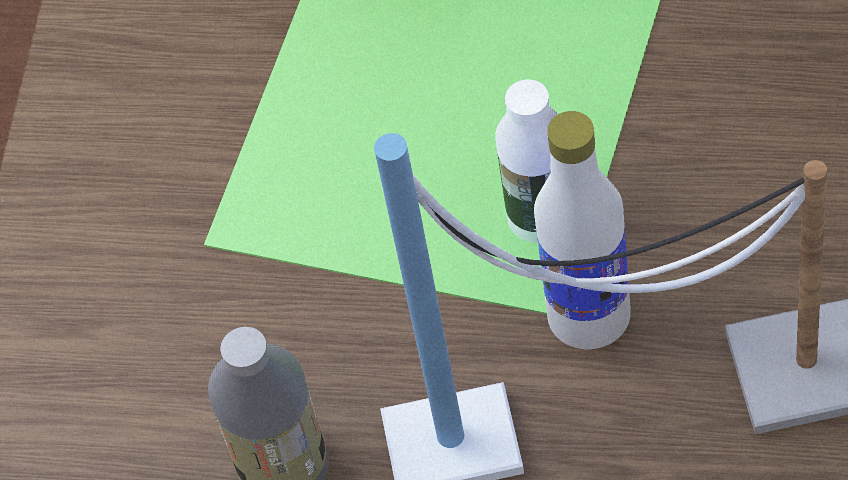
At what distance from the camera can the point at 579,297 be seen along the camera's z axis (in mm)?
1715

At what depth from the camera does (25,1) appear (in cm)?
290.3

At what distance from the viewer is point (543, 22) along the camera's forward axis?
193.5 cm

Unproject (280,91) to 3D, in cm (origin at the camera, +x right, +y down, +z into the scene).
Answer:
(-11.1, -11.5, 192.6)

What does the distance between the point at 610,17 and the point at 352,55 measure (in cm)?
20.2

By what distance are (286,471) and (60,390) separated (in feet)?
0.684

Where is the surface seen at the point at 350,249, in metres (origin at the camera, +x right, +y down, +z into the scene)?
(-0.054, 0.007, 1.842)

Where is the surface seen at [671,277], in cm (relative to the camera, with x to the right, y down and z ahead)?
(17.9, 2.7, 180.2)

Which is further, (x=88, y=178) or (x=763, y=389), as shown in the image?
(x=88, y=178)

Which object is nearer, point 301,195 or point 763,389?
point 763,389

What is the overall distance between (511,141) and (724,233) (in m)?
0.189

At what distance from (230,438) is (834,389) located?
418 millimetres

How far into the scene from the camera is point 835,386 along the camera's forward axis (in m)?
1.724

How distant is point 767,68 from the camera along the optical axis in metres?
1.892

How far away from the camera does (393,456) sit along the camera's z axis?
1731 mm

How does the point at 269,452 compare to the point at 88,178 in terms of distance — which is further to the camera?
the point at 88,178

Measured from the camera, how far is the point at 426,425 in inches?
68.56

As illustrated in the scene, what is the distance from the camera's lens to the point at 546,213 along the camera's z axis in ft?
5.436

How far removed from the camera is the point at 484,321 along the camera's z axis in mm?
1799

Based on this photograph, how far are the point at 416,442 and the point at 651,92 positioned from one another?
1.137 ft

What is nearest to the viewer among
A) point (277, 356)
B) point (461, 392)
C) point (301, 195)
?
point (277, 356)

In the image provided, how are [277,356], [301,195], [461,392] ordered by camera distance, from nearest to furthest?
[277,356] < [461,392] < [301,195]

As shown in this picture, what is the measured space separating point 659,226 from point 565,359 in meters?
0.130
